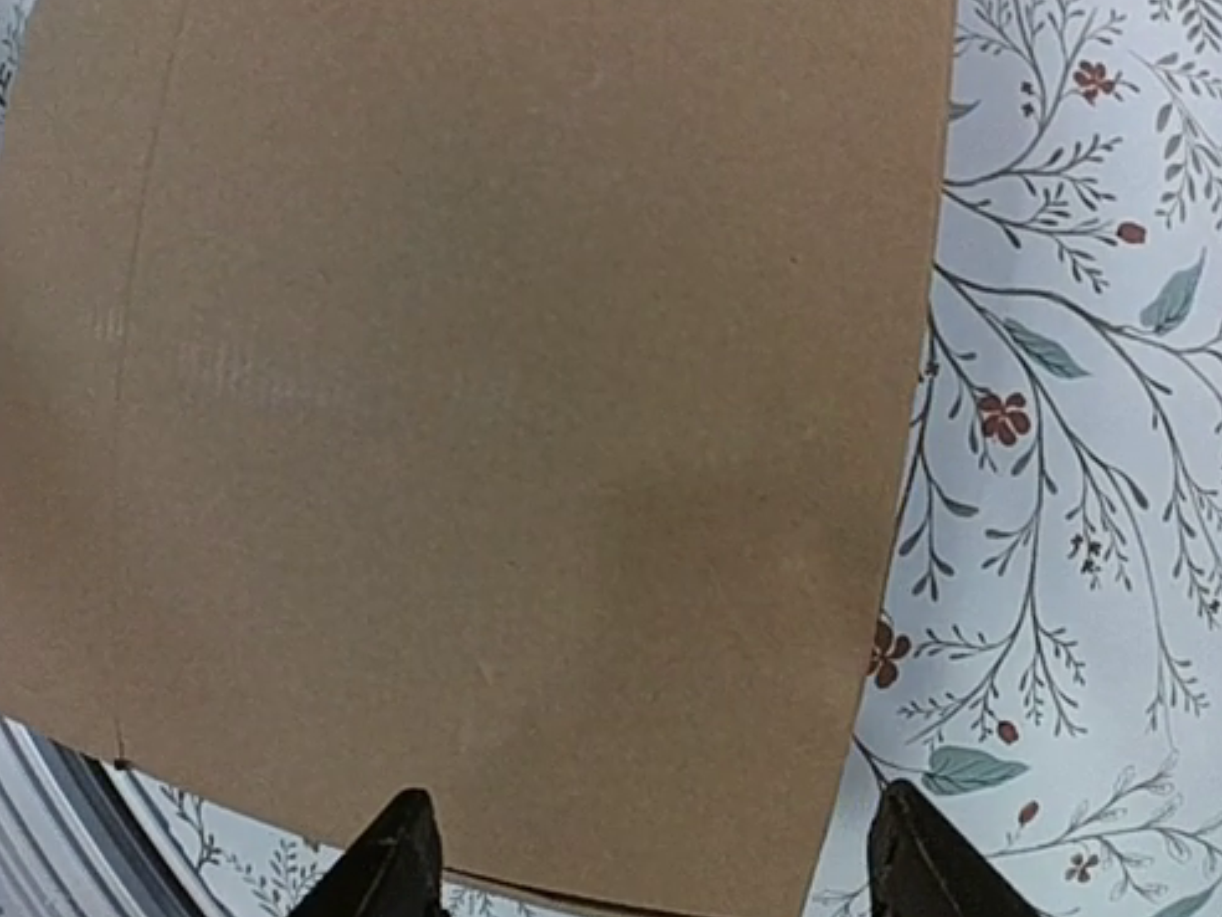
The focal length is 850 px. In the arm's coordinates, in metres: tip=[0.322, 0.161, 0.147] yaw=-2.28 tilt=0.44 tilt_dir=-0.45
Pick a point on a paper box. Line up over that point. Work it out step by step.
Paper box: at (455, 287)
Going straight down, the gripper lands at: (696, 644)
Error right in the picture ≈ -0.049 m
Error up in the picture ≈ 0.075 m
Picture right, in the arm's axes = (cos(yaw), sin(yaw)) = (cos(-2.28), sin(-2.28)) = (-0.651, -0.759)
Picture up, in the arm's axes = (-sin(yaw), cos(yaw)) = (0.759, -0.651)
Move = error right × picture right + error up × picture up = -0.049 × (-0.651, -0.759) + 0.075 × (0.759, -0.651) = (0.089, -0.012) m
Goal = tip + move = (0.322, 0.161) + (0.089, -0.012) = (0.411, 0.149) m
Length of the move = √(0.089² + (-0.012)²) = 0.090 m
Already lined up (within 0.02 m)? 0.090 ≥ 0.02, so no
